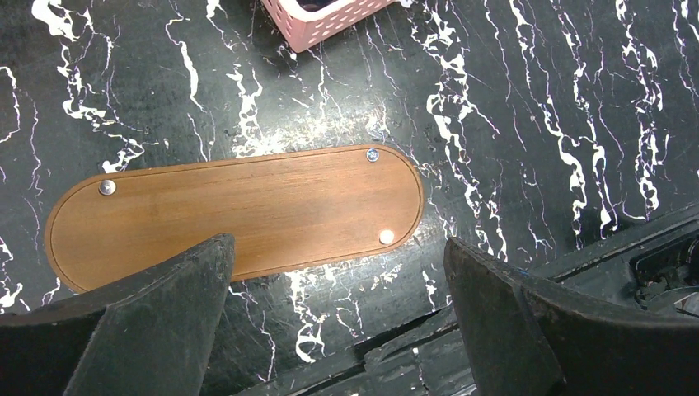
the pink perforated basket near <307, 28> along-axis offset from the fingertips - 19 cm
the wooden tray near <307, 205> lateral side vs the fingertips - Left
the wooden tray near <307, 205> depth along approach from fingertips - 11 cm
